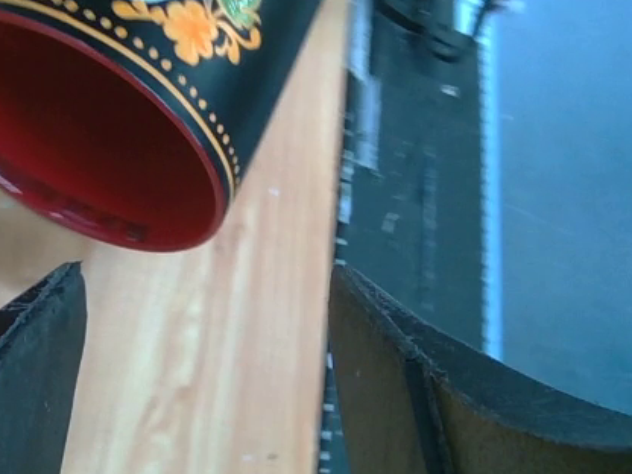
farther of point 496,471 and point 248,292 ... point 248,292
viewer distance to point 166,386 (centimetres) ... 25.3
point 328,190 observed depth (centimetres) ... 33.7
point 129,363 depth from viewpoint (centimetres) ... 24.3
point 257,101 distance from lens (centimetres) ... 18.7
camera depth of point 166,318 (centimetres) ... 25.8
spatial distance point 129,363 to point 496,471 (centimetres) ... 19.7
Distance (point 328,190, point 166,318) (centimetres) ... 11.6
